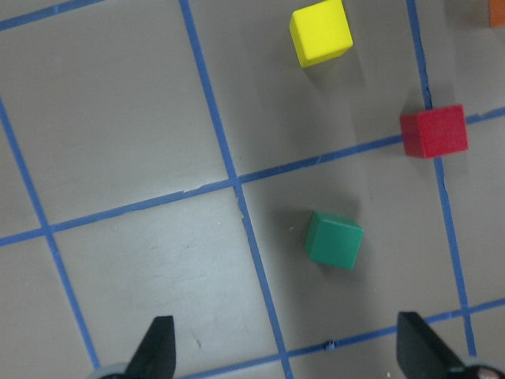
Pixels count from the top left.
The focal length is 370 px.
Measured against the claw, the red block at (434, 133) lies right.
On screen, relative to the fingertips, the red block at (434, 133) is higher.
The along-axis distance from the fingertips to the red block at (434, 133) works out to 23.5 cm.
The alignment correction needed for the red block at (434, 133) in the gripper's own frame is 17.4 cm to the right and 9.1 cm up.
